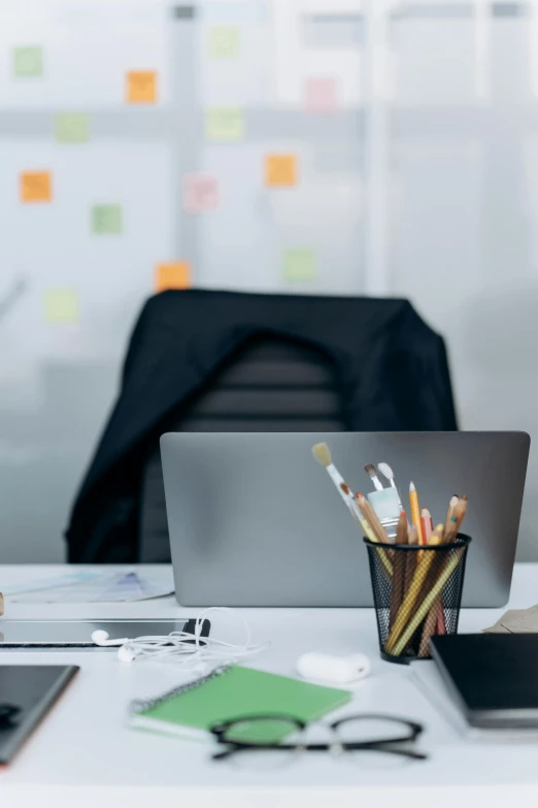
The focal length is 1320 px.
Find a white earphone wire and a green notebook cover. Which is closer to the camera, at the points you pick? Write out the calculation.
White earphone wire: pixel (191, 645), depth ≈ 112.4 cm
Green notebook cover: pixel (240, 701), depth ≈ 98.4 cm
Depths: 98.4 < 112.4
Closer: green notebook cover
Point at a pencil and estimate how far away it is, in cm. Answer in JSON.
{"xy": [398, 569], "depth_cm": 108.6}
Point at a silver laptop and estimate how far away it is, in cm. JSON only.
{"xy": [306, 522], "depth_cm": 122.6}
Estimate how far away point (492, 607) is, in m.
1.268
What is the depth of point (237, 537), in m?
1.232
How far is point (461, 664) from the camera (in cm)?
100.4
